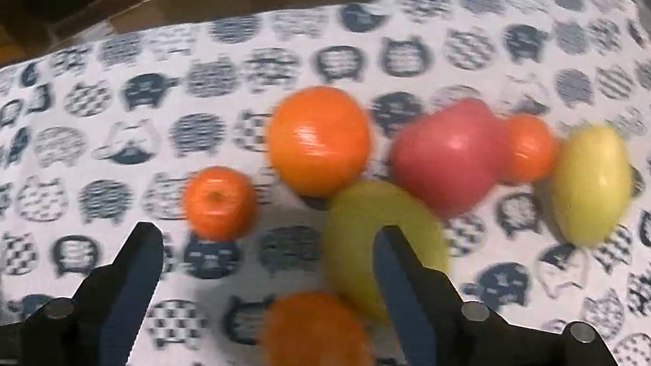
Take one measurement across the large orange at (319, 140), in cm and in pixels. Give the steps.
Actual size ≈ 6.3 cm
Opposite edges: (282, 180), (356, 102)
Size in the image = √((356 − 282)² + (180 − 102)²) = 108 px
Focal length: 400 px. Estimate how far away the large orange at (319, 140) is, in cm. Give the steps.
Distance from the camera = focal length × actual size / size in the image = 400 × 6.3 / 108 = 23.3 cm
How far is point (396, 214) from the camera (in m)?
0.19
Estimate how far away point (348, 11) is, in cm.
29.8
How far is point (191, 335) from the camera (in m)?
0.22
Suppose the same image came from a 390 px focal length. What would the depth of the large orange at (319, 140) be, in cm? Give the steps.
Distance from the camera = focal length × actual size / size in the image = 390 × 6.3 / 108 = 22.8 cm
